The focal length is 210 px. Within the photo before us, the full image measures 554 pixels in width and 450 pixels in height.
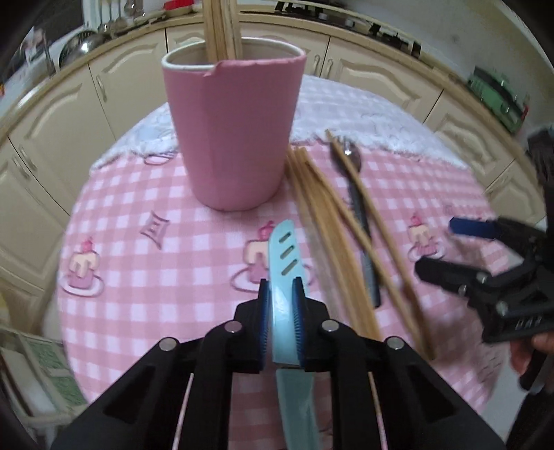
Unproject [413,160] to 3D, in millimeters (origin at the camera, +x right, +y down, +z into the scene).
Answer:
(173, -91, 224)

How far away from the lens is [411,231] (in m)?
0.170

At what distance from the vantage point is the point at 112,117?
643 millimetres

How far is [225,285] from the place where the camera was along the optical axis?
131mm

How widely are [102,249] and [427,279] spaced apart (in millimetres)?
234

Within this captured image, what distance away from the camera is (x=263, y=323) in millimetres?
84

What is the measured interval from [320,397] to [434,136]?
403mm

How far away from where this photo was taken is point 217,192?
0.137 m

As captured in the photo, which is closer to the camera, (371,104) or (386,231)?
(386,231)

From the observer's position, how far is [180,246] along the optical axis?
0.139 metres

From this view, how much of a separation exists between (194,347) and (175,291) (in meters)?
0.064

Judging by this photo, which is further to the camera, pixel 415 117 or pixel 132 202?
pixel 415 117

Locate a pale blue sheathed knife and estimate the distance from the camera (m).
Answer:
(285,263), 0.132 m

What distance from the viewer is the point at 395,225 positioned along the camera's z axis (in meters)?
0.171

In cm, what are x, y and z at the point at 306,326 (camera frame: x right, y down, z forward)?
(1.1, 3.8, 8.0)

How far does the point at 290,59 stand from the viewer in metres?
0.073

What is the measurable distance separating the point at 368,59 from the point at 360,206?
64.4 cm

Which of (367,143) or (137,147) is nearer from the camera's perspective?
(137,147)

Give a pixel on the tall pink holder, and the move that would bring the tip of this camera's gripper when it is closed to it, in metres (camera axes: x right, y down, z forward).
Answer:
[232, 128], offset (-0.022, -0.085, -0.037)
